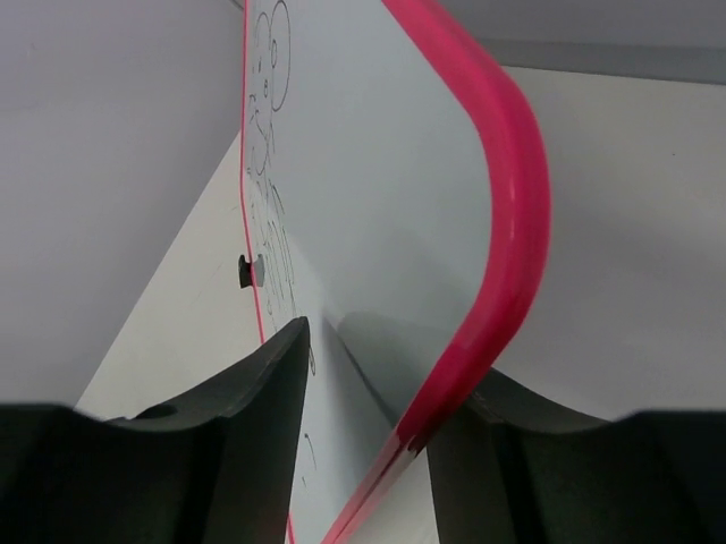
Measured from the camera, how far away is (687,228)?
20.9 cm

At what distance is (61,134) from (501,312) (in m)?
0.610

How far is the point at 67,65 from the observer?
490 millimetres

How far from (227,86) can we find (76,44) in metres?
0.174

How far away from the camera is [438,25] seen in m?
0.078

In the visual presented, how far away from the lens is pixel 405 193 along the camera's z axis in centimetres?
9.3

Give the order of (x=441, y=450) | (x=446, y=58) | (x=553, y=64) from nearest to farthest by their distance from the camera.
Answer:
(x=446, y=58), (x=441, y=450), (x=553, y=64)

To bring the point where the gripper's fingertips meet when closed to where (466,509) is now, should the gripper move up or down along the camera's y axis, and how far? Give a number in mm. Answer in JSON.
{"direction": "down", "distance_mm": 23}

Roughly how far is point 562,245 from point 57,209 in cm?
57.6

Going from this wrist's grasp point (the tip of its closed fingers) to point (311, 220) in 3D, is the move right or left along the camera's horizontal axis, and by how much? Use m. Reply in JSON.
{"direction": "left", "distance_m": 0.019}

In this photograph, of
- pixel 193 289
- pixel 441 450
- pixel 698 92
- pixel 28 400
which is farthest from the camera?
pixel 28 400

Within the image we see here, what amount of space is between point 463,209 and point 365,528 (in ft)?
0.814

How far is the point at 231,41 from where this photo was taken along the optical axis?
577 mm

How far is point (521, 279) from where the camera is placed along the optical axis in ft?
0.205

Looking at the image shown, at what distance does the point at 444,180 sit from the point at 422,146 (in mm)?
11

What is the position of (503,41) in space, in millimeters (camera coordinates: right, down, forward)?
(104, -178, 330)

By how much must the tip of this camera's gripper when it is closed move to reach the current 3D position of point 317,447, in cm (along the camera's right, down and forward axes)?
(-1.9, 5.6, 4.2)

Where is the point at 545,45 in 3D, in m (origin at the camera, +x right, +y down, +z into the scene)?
(0.125, -0.160, 0.303)

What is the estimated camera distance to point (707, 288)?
0.195 m

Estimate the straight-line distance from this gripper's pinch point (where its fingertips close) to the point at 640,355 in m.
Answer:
0.141

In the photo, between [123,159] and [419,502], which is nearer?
[419,502]

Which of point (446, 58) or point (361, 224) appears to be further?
point (361, 224)

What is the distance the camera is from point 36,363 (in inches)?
23.83

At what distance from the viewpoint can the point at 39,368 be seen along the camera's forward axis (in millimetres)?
611

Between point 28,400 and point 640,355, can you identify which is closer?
point 640,355

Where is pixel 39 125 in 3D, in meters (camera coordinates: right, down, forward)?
(-0.369, -0.174, 0.497)

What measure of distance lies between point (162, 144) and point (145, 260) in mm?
165
